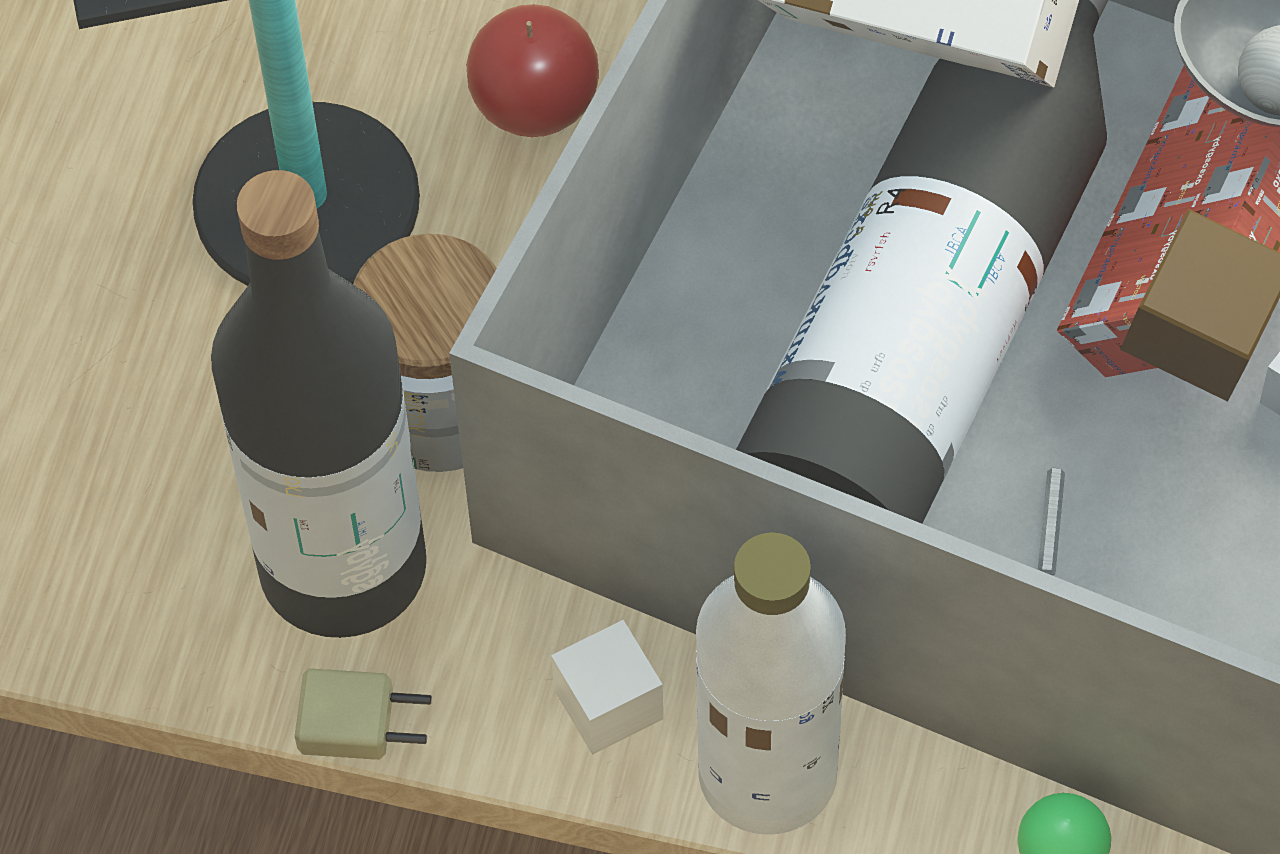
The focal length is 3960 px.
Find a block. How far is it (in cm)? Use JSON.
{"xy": [607, 687], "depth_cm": 171.0}
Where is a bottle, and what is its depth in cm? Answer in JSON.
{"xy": [769, 690], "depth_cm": 159.2}
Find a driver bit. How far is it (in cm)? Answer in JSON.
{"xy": [1051, 521], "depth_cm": 177.4}
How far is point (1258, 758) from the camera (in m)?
1.619
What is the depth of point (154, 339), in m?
1.841
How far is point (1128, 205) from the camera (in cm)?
182.7
